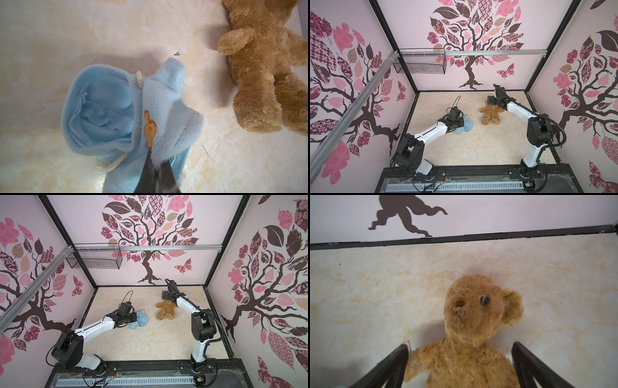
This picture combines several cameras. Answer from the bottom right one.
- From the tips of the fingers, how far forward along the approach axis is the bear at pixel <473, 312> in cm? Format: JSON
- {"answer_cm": 5.4}
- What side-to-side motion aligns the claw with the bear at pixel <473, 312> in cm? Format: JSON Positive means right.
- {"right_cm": 2.0}
